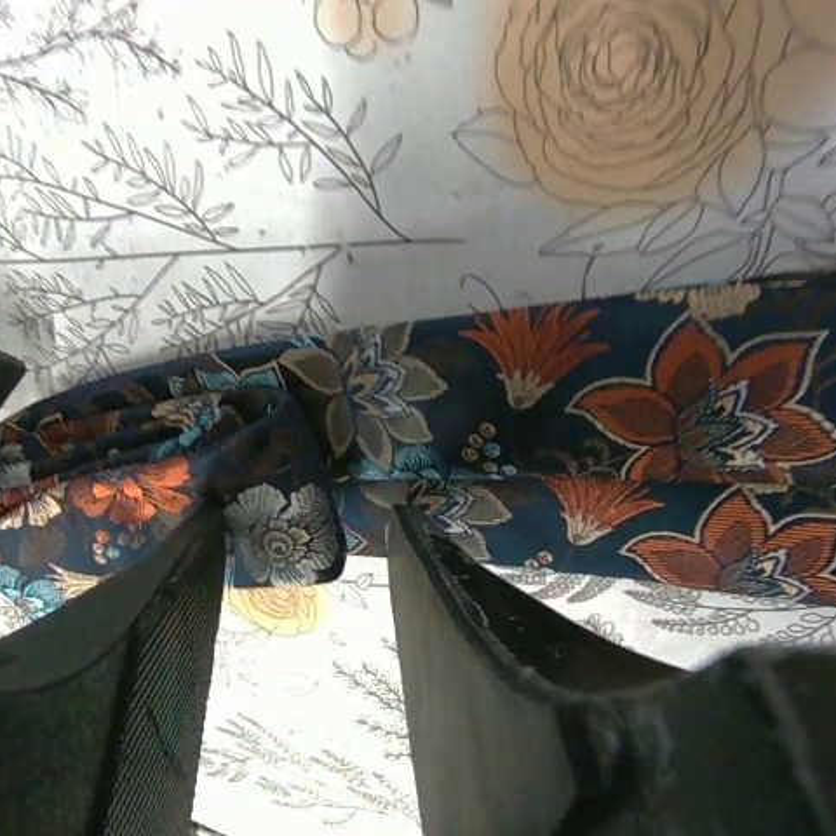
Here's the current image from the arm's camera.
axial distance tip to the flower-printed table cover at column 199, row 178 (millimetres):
56
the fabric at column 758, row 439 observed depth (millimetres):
111
